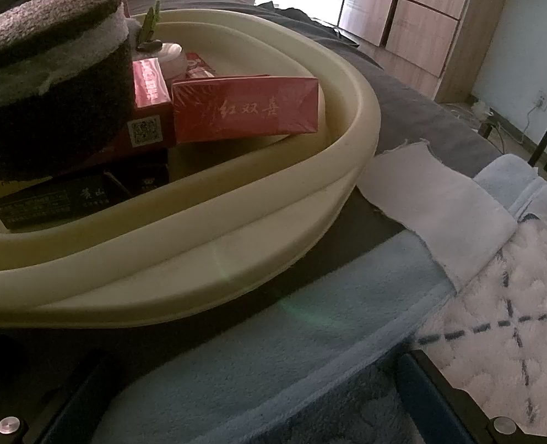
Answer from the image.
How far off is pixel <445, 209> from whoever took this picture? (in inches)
7.3 inches
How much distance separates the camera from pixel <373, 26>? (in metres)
1.511 metres
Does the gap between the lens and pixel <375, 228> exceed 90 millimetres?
yes
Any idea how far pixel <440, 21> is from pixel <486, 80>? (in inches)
18.5 inches
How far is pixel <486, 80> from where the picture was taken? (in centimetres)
147.5 centimetres
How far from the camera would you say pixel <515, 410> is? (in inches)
4.3 inches
